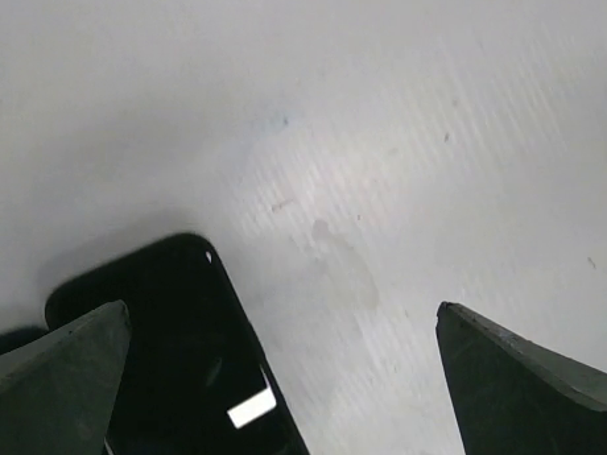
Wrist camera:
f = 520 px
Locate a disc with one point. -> No disc visible
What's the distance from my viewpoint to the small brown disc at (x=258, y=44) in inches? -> Not in view
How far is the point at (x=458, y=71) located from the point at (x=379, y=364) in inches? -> About 5.5 inches
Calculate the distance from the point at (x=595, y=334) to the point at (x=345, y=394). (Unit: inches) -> About 5.3 inches
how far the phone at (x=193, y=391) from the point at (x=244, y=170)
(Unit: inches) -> About 3.8 inches
